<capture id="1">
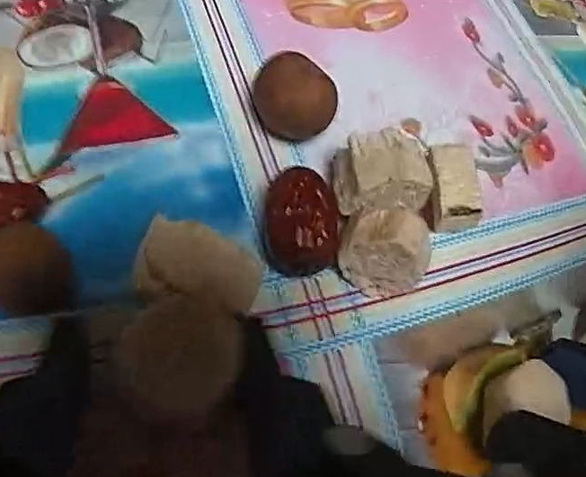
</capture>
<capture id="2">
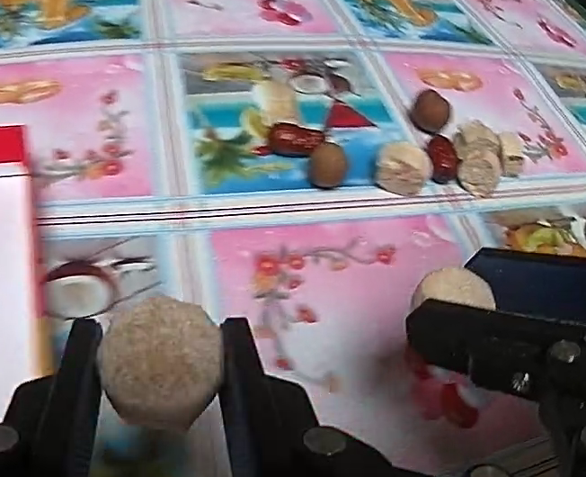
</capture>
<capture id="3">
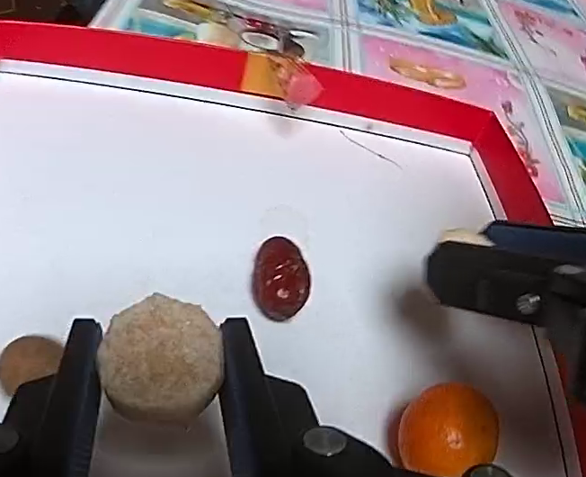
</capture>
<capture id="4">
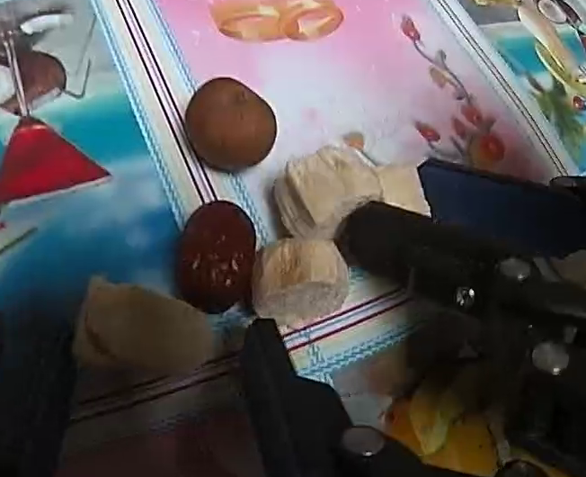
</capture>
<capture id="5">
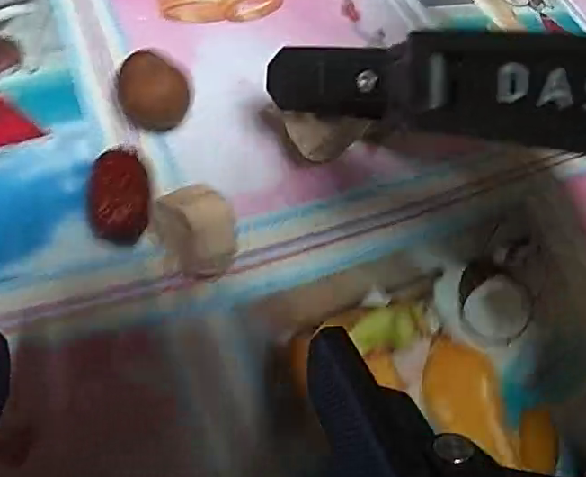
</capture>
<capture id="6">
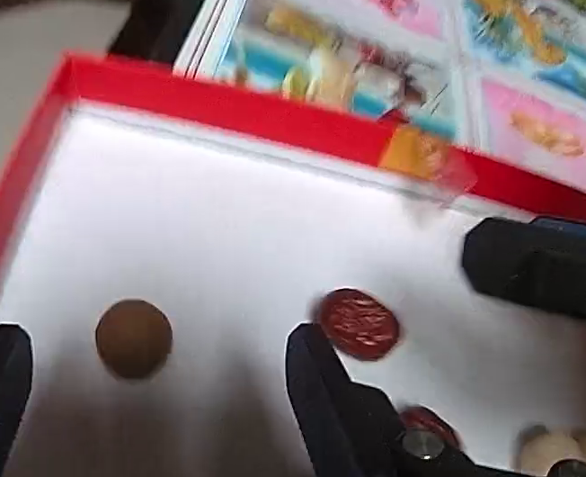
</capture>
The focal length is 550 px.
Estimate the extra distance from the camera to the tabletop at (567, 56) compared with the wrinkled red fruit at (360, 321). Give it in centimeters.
19.0 cm.
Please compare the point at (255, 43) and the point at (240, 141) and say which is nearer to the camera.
The point at (240, 141).
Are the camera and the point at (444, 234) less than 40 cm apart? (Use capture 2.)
Yes.
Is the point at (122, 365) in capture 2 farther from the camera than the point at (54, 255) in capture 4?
No.
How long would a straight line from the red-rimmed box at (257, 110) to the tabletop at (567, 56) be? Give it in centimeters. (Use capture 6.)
28.4 cm.
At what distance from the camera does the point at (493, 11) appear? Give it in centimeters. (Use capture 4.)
24.0 cm.
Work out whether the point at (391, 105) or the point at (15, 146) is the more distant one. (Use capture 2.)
The point at (391, 105).
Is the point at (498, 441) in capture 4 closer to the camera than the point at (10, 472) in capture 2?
No.
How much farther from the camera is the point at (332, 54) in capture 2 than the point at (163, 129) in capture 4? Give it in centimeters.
20.1 cm.
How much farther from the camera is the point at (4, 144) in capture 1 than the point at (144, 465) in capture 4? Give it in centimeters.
2.3 cm.
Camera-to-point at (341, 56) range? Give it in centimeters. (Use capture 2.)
35.4 cm.
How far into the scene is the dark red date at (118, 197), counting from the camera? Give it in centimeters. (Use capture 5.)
13.8 cm.
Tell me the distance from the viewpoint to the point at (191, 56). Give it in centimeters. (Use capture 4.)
16.6 cm.
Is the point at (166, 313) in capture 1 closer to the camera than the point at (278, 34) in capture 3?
Yes.
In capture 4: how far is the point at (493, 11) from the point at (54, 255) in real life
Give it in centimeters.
22.5 cm.
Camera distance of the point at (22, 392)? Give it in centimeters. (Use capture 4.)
8.3 cm.
